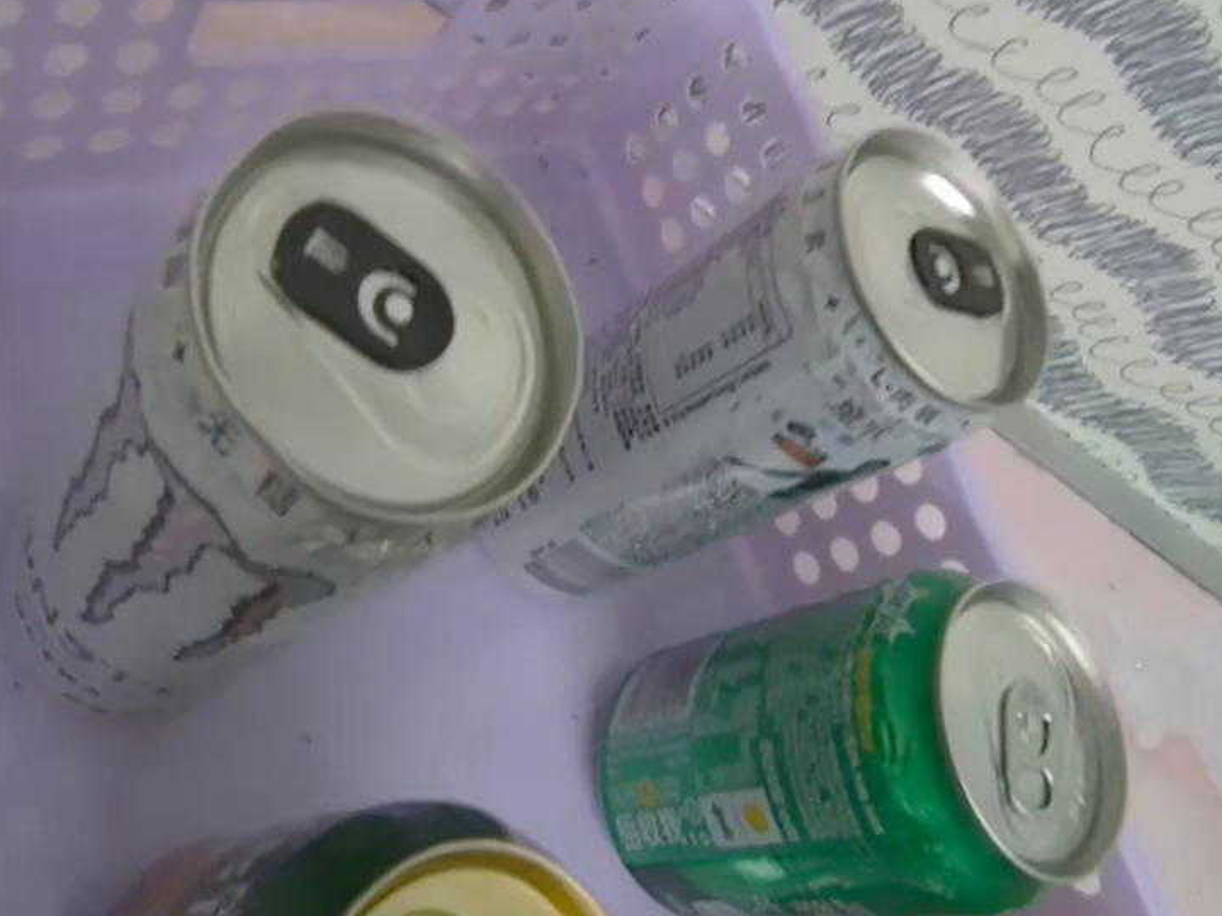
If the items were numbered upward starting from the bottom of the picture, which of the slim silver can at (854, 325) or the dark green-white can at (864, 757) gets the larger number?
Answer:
The slim silver can.
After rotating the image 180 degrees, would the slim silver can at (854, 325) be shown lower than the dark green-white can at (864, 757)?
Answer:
Yes.
